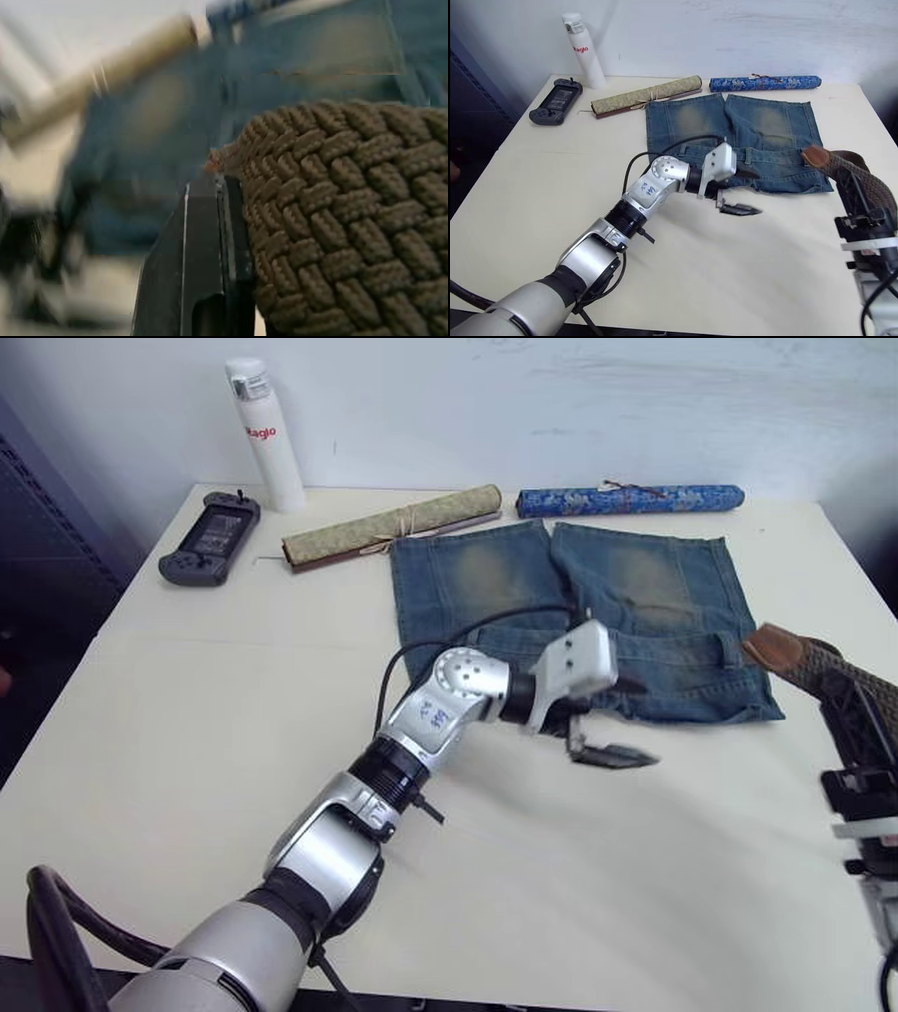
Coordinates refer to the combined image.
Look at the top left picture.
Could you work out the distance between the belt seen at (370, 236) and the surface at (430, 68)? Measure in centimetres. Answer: 35 centimetres
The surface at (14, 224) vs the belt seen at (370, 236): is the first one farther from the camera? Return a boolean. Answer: true
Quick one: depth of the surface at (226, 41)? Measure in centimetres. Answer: 61 centimetres
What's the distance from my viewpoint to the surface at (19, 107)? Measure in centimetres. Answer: 89 centimetres
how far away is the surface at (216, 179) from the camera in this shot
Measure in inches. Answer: 3 inches
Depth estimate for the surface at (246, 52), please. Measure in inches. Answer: 22 inches
